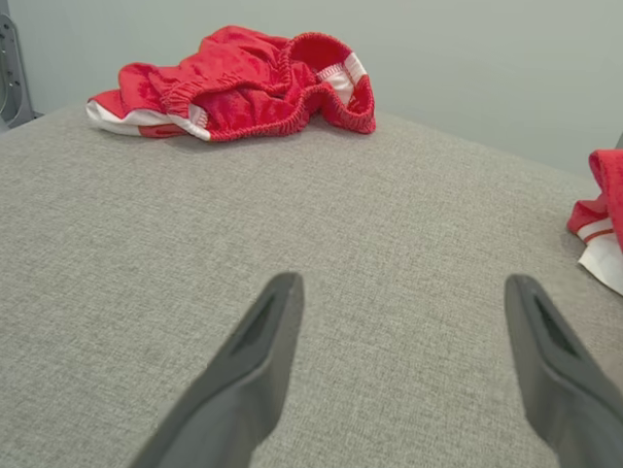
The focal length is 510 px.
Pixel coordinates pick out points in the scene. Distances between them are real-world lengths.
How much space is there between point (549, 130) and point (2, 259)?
0.66 m

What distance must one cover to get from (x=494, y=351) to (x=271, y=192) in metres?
0.16

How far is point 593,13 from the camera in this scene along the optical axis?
23.16 inches

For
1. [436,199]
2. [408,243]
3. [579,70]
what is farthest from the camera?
[579,70]

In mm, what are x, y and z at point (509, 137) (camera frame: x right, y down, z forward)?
(286, -141, 701)

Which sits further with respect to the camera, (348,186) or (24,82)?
(24,82)

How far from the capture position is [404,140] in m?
0.41

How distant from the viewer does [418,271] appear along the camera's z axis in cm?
26.7

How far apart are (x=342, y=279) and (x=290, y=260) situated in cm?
2.9

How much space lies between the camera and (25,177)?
1.018 feet

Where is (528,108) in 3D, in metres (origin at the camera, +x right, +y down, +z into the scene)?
(0.303, -0.176, 0.673)

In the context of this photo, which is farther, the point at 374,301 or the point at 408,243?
the point at 408,243

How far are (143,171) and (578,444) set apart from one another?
29.9cm

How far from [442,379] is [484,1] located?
22.66 inches

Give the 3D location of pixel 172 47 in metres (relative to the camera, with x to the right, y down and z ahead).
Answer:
(-0.207, -0.282, 0.814)

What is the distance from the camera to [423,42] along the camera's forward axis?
26.81 inches

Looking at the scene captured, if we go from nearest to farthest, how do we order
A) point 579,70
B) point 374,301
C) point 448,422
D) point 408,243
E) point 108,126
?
point 448,422 < point 374,301 < point 408,243 < point 108,126 < point 579,70

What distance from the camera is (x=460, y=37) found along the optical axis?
2.163 ft

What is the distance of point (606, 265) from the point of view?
0.28m

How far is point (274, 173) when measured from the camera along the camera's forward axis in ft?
1.09

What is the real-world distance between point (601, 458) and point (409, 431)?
14.1 cm

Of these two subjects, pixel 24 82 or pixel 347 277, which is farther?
pixel 24 82

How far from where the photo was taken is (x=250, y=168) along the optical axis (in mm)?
335
